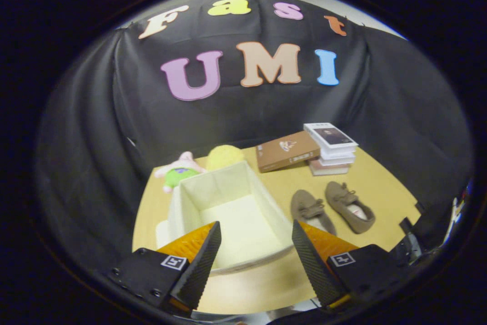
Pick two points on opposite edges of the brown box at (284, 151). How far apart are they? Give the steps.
Physical size ~ 26.3 cm
Opposite edges: (256, 160), (315, 142)
Size in pixels = sqrt((315 - 256)**2 + (160 - 142)**2) = 62 px
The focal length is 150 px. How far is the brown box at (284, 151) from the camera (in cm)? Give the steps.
Depth = focal length * physical size / size in pixels = 150 * 26.3 / 62 = 63.6 cm
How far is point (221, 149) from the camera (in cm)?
59.8
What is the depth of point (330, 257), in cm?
6.7
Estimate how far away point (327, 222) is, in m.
0.341
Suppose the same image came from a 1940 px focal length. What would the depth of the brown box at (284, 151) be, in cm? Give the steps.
Depth = focal length * physical size / size in pixels = 1940 * 26.3 / 62 = 822.9 cm
